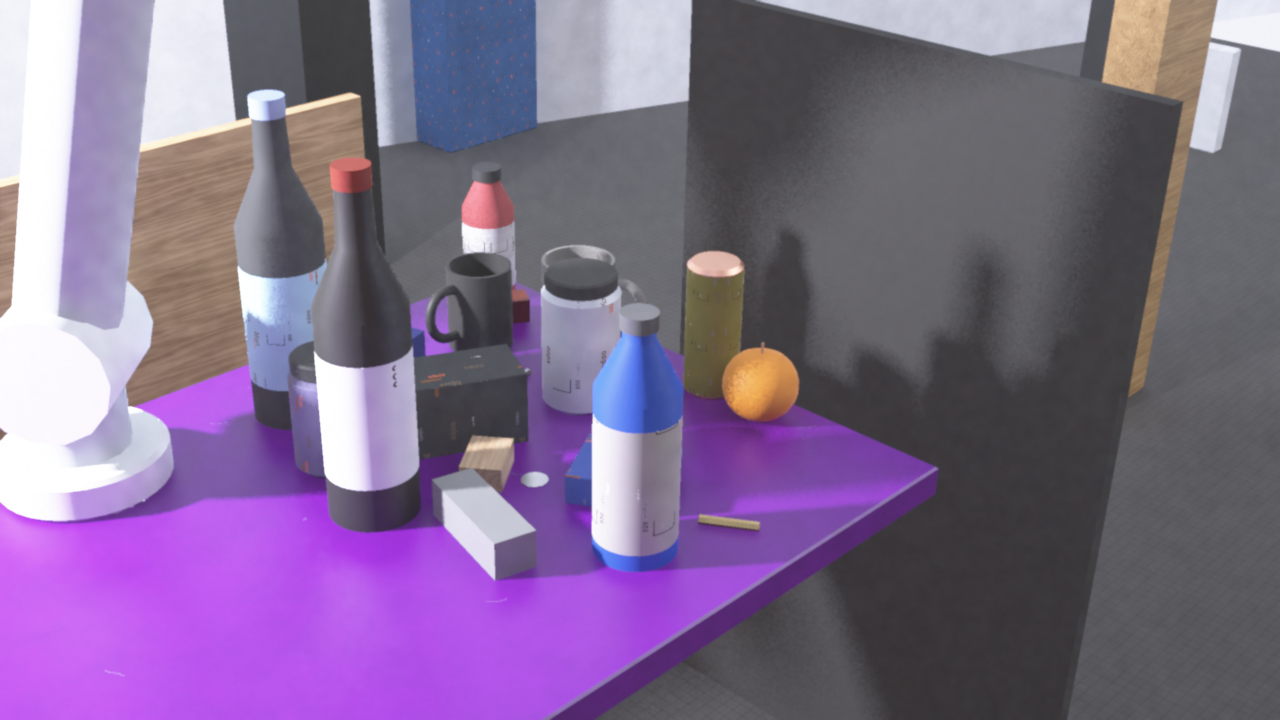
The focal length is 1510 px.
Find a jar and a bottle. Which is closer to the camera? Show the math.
Jar: pixel (577, 330), depth ~ 135.7 cm
Bottle: pixel (365, 368), depth ~ 115.7 cm
Compare the depths: 115.7 < 135.7
Closer to the camera: bottle
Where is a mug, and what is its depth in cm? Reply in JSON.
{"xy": [475, 302], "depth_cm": 147.9}
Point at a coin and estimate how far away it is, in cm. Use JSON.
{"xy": [534, 480], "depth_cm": 129.7}
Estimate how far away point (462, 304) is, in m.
1.48
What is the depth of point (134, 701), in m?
1.04
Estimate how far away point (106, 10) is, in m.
1.07
